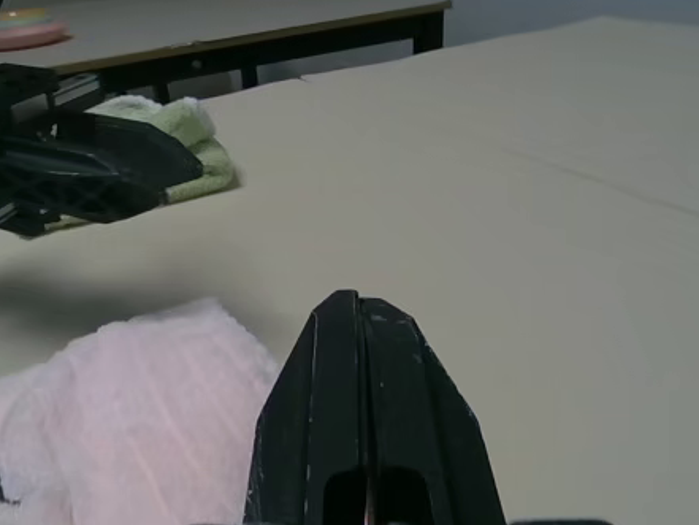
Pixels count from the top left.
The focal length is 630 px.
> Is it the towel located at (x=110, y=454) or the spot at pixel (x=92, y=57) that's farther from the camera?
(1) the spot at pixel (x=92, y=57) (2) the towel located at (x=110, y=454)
(1)
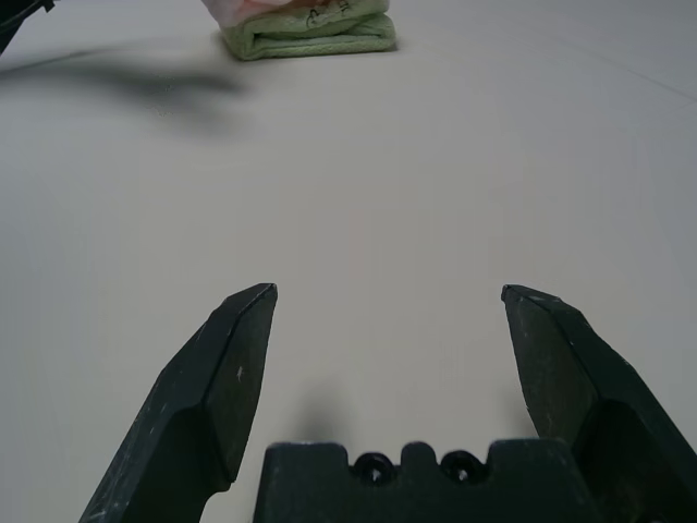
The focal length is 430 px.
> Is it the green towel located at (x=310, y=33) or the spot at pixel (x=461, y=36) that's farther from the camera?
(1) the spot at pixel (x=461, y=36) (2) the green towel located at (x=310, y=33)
(1)
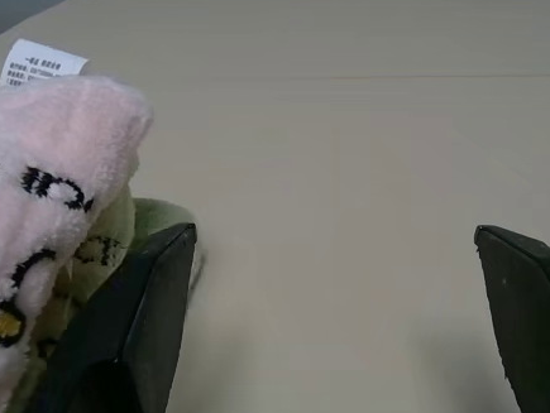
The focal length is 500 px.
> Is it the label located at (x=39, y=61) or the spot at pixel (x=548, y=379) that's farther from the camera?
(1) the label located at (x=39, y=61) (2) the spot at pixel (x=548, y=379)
(1)
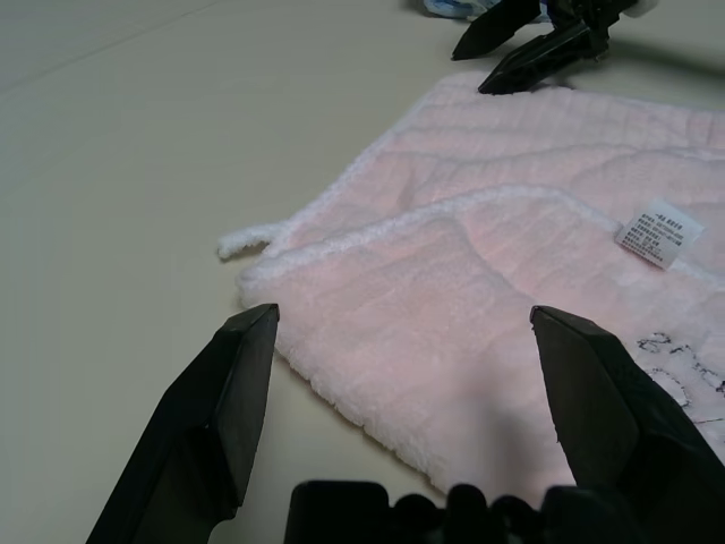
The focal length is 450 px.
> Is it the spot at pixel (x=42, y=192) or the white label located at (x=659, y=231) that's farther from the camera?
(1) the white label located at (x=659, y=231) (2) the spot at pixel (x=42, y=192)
(2)
